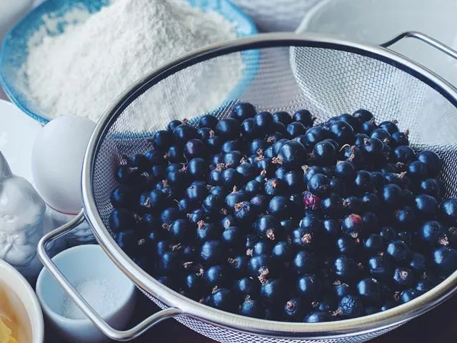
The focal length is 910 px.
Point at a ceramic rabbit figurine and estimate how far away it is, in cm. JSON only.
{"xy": [5, 208], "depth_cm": 45.4}
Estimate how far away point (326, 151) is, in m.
0.448
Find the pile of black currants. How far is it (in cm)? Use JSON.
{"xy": [289, 214], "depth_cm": 43.5}
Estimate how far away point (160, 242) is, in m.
0.442
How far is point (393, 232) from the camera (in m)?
0.430
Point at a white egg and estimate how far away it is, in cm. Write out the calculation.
Position in the image: (61, 161)
Edges: (56, 209), (66, 116)
Span in the image = √((66 − 56)² + (209 − 116)²) = 94 px
Physical span ≈ 5.0 cm
Distance = focal length × physical span / span in the image = 910 × 5.0 / 94 = 48.4 cm
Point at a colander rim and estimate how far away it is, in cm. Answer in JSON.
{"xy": [298, 327], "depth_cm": 38.9}
